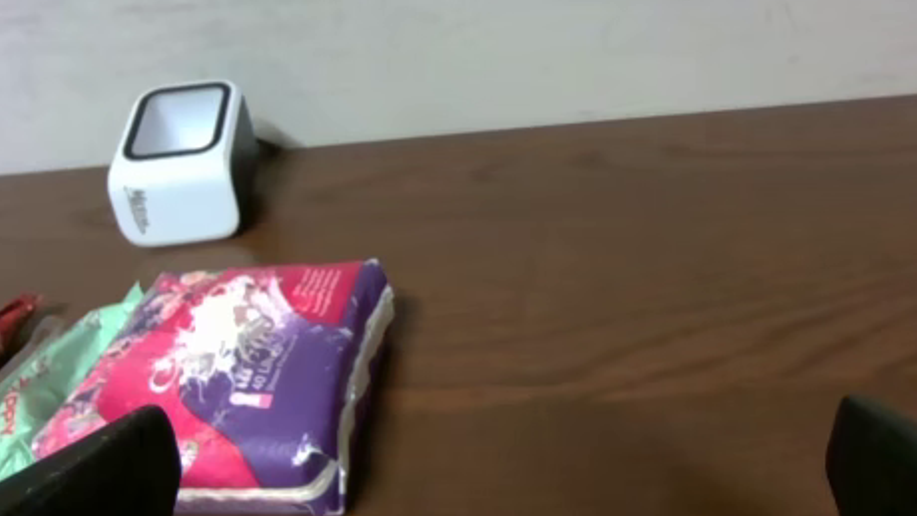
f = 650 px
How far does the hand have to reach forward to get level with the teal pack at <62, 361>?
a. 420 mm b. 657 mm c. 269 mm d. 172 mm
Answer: d.
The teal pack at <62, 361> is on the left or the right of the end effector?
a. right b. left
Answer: b.
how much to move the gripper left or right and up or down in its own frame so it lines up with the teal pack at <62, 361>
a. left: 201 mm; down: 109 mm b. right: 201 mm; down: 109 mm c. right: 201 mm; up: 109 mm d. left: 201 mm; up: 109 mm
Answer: a.
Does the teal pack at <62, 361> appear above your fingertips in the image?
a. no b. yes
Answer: b.
